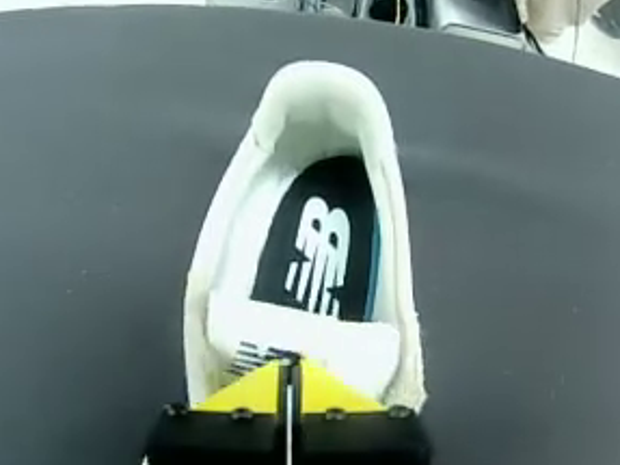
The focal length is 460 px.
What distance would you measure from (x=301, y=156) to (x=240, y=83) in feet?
0.419

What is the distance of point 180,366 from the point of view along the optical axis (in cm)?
22.0

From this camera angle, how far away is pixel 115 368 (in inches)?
8.52

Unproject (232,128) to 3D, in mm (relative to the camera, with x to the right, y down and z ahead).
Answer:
(-48, -64, 273)

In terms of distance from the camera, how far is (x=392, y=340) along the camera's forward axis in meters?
0.137

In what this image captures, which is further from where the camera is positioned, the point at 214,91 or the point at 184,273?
the point at 214,91

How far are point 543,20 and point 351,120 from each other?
54.25 inches

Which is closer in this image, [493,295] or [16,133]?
[493,295]

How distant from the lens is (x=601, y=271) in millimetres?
250

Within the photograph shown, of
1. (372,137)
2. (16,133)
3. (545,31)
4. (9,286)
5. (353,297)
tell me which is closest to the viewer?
(372,137)

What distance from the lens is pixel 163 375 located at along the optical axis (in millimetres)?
217

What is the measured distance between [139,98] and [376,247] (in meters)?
0.193

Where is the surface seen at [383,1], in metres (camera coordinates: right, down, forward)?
(0.195, -0.589, 1.050)

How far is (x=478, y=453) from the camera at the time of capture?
0.687ft

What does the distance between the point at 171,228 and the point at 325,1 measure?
104.9 centimetres

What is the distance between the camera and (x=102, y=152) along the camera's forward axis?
0.861ft

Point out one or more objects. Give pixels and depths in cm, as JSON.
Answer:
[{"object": "tongue", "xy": [305, 329], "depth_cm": 13.7}]

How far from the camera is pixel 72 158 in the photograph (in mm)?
260
